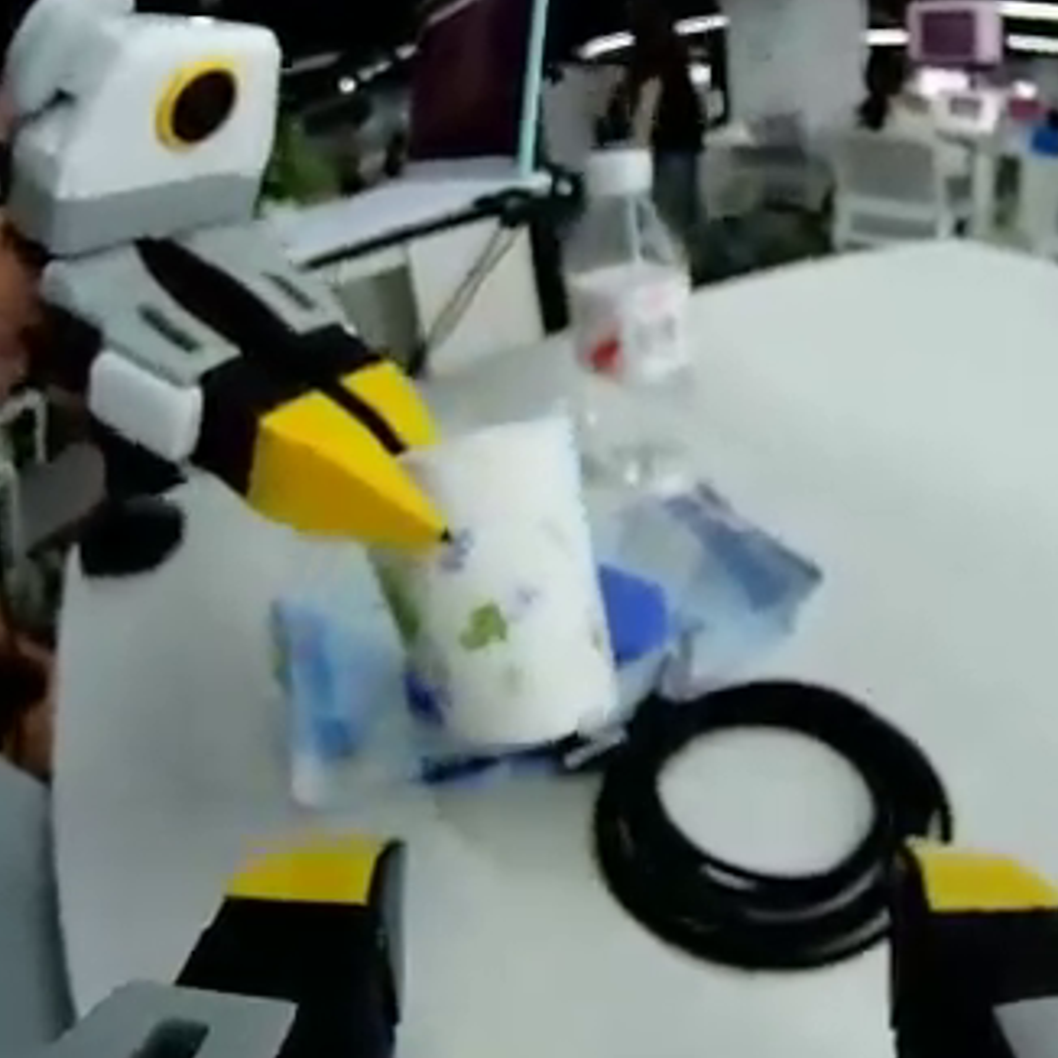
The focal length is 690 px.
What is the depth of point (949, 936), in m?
0.074
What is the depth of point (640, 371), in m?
0.339
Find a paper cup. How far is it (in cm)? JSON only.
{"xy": [498, 615], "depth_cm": 16.5}
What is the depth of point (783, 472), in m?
0.379
